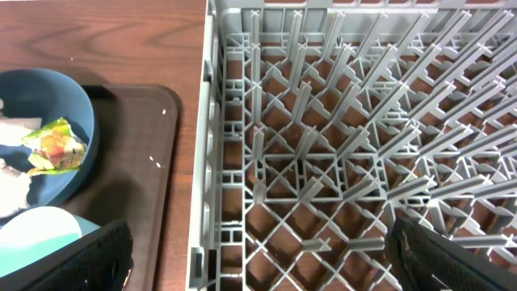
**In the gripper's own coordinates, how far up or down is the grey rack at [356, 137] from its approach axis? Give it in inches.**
down: 1.3

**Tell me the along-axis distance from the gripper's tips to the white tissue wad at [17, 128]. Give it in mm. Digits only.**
226

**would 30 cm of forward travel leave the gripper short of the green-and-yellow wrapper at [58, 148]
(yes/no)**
no

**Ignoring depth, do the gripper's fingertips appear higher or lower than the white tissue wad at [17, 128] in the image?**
lower

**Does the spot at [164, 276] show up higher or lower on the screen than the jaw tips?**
lower

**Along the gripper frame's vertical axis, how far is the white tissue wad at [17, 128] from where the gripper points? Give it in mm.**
down: 44

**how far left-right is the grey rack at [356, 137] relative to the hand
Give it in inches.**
right: 4.0

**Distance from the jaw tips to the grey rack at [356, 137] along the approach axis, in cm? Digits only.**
17.7

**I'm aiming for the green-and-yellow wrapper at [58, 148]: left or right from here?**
left

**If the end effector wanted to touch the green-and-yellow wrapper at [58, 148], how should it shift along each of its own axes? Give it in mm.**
left: 243, down: 65, forward: 213

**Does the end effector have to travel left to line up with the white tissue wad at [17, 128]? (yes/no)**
yes

